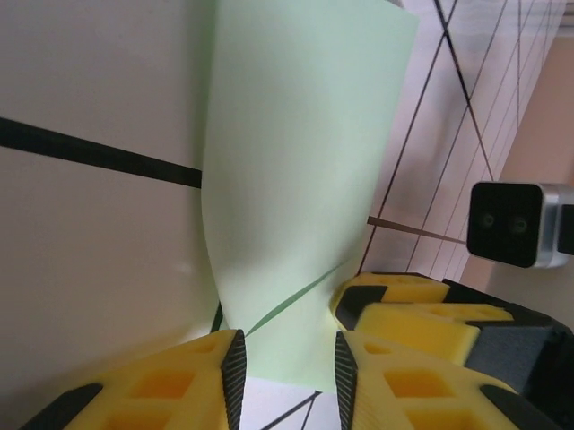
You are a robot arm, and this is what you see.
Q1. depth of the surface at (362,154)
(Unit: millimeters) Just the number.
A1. 137

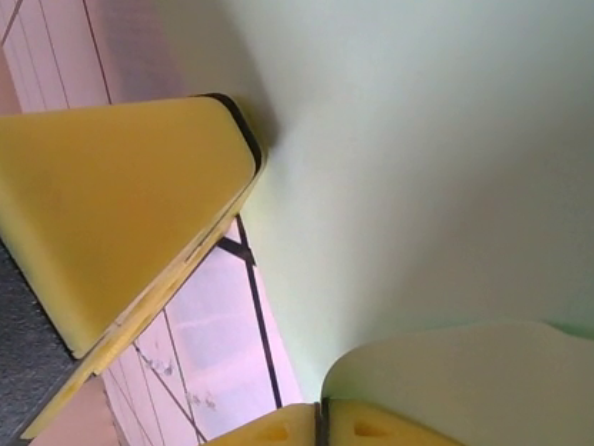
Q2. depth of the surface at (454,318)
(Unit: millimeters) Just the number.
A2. 69

